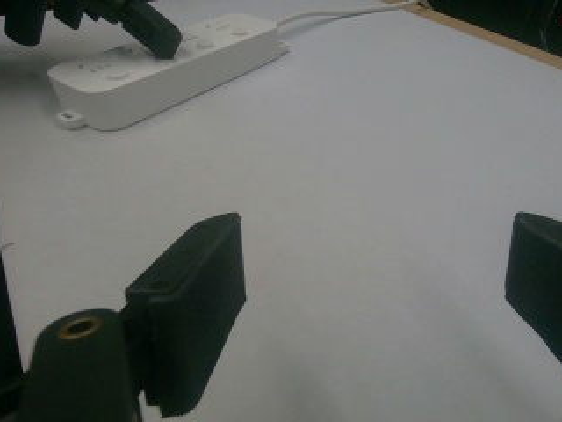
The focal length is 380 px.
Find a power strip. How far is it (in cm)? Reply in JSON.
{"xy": [116, 85], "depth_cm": 27.1}
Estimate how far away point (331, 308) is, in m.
0.181
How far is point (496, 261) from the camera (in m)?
0.208
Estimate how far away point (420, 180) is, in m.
0.256
